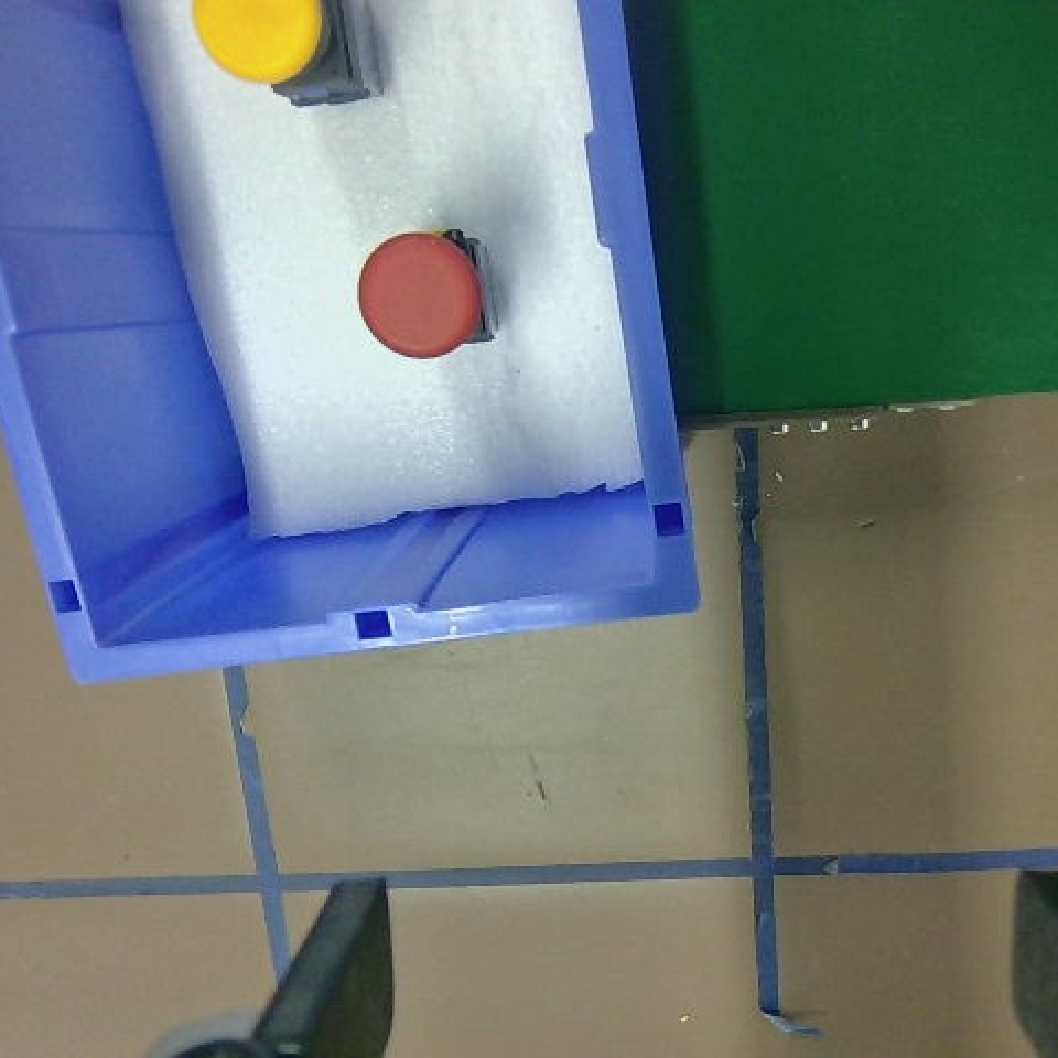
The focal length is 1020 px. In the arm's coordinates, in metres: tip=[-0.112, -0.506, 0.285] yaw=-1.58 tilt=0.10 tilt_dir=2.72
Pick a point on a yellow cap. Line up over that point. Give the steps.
Yellow cap: at (258, 38)
Where the gripper would land: (678, 623)
Offset right in the picture ≈ -0.120 m
Offset up in the picture ≈ 0.174 m
Picture right, in the arm's axes = (cos(yaw), sin(yaw)) = (cos(-1.58), sin(-1.58)) = (-0.009, -1.000)
Picture up, in the arm's axes = (-sin(yaw), cos(yaw)) = (1.000, -0.009)
Move = offset right · picture right + offset up · picture up = -0.120 · (-0.009, -1.000) + 0.174 · (1.000, -0.009) = (0.175, 0.118) m
New position = tip + move = (-0.112, -0.506) + (0.175, 0.118) = (0.063, -0.388) m
Distance to move = √(0.175² + 0.118²) = 0.211 m
Lined up already (within 0.02 m)? 0.211 ≥ 0.02, so no
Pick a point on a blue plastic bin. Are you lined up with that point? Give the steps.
Blue plastic bin: at (23, 89)
Where the gripper would land: (678, 623)
Offset right in the picture ≈ -0.200 m
Offset up in the picture ≈ 0.165 m
Picture right, in the arm's axes = (cos(yaw), sin(yaw)) = (cos(-1.58), sin(-1.58)) = (-0.009, -1.000)
Picture up, in the arm's axes = (-sin(yaw), cos(yaw)) = (1.000, -0.009)
Move = offset right · picture right + offset up · picture up = -0.200 · (-0.009, -1.000) + 0.165 · (1.000, -0.009) = (0.167, 0.199) m
New position = tip + move = (-0.112, -0.506) + (0.167, 0.199) = (0.055, -0.307) m
Distance to move = √(0.167² + 0.199²) = 0.260 m
Lined up (within 0.02 m)? 0.260 ≥ 0.02, so no
